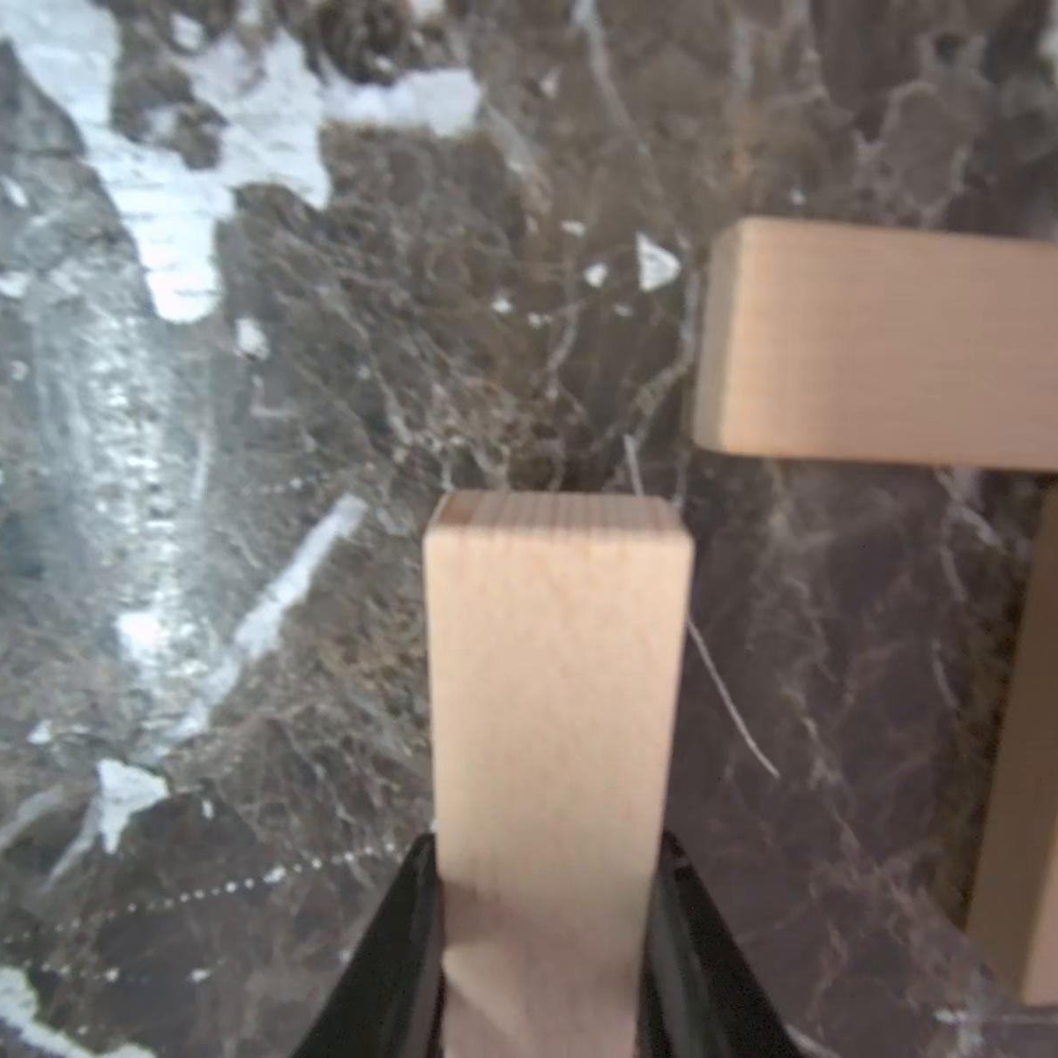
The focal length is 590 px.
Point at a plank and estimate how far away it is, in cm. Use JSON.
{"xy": [555, 578], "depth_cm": 6.8}
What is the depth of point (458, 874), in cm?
7.9
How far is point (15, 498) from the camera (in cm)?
9.1
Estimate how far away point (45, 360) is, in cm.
8.7
